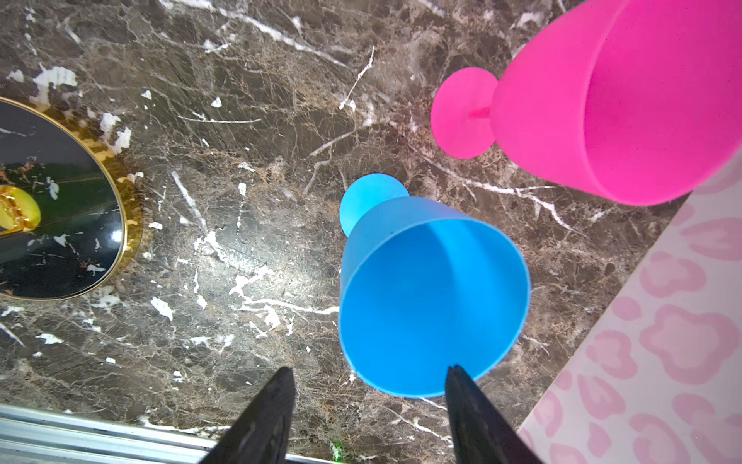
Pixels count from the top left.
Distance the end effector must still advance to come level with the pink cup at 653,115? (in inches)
2.9 inches
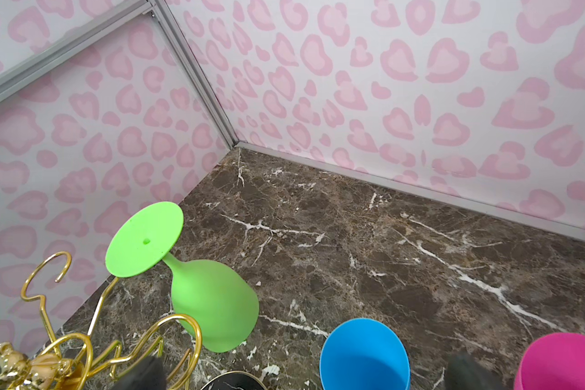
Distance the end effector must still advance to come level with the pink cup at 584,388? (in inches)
4.2 inches
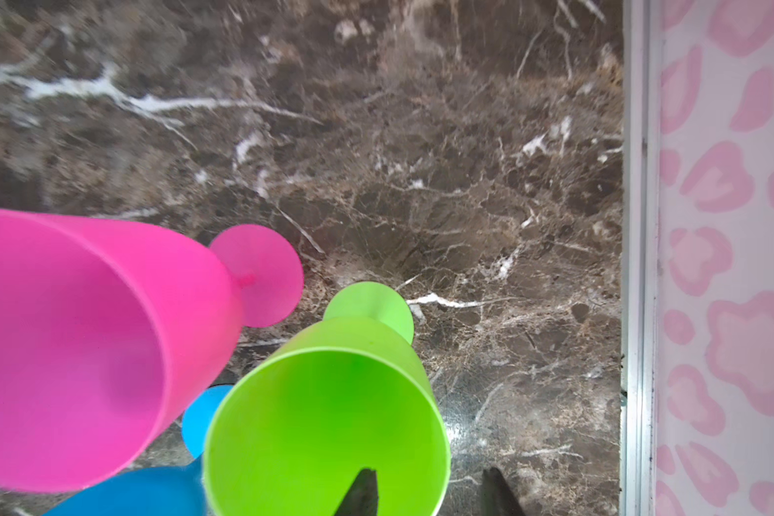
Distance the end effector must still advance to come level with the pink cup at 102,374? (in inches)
2.2 inches
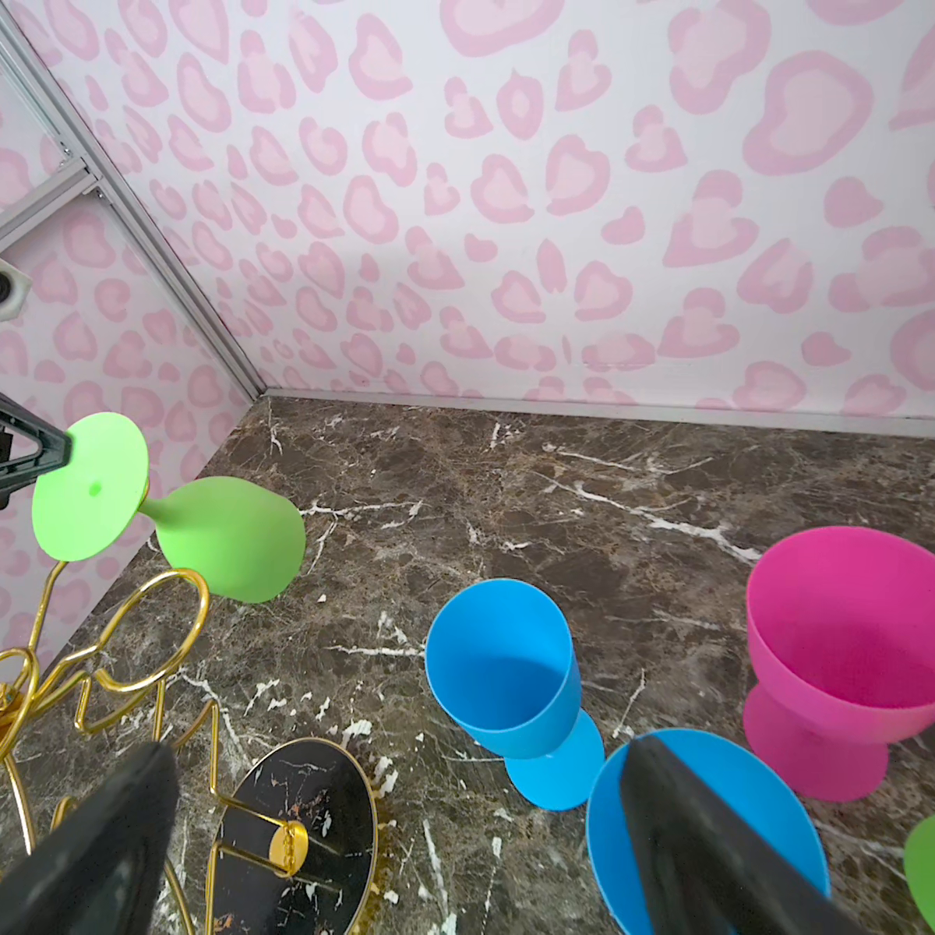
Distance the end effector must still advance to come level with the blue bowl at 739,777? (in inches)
3.1 inches
